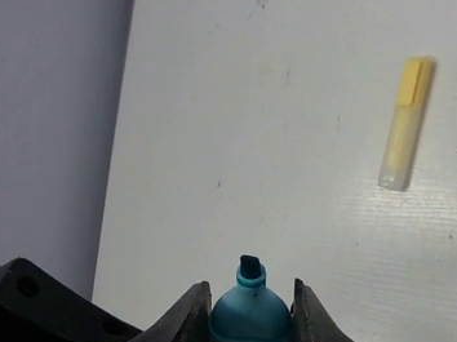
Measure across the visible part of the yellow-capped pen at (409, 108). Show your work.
True size ~ 11.7 cm
Endpoints: (391, 189), (421, 57)
Apparent size = sqrt((421 - 391)**2 + (189 - 57)**2) = 135 px
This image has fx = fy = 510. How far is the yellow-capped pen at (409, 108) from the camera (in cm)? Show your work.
Depth = focal length * true size / apparent size = 510 * 11.7 / 135 = 44.2 cm
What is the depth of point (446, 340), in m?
0.424
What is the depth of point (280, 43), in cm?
55.5
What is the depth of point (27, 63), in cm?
67.1
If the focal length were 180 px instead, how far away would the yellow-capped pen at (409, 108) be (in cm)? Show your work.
Depth = focal length * true size / apparent size = 180 * 11.7 / 135 = 15.6 cm
